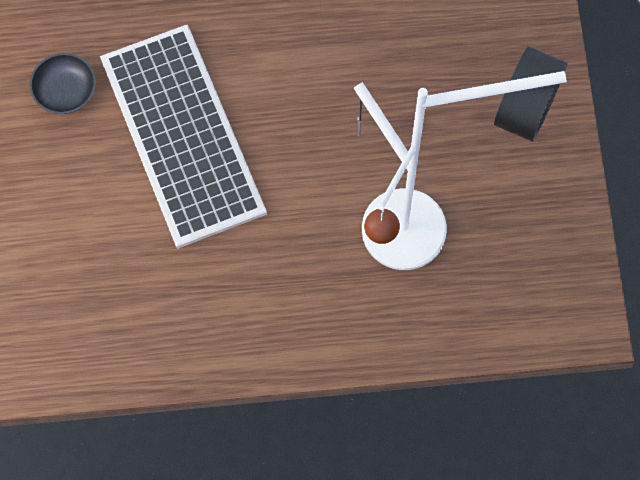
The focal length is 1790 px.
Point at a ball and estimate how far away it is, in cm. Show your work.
Pixel: (382, 227)
Endpoints: (364, 226), (399, 226)
Span in pixels = 399 - 364 = 35 px
True span ≈ 4.1 cm
Depth = focal length × true span / span in pixels = 1790 × 4.1 / 35 = 209.7 cm
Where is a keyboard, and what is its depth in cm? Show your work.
Pixel: (183, 136)
Endpoints: (139, 153), (226, 117)
Span in pixels = √((226 - 139)² + (153 - 117)²) = 94 px
True span ≈ 12.9 cm
Depth = focal length × true span / span in pixels = 1790 × 12.9 / 94 = 245.6 cm
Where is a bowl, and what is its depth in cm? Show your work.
Pixel: (62, 83)
Endpoints: (30, 83), (95, 83)
Span in pixels = 95 - 30 = 65 px
True span ≈ 8.9 cm
Depth = focal length × true span / span in pixels = 1790 × 8.9 / 65 = 245.1 cm
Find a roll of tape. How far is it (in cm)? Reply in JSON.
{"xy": [532, 101], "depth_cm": 198.6}
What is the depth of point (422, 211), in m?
2.411
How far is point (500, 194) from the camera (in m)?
2.434
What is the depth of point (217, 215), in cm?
240.9
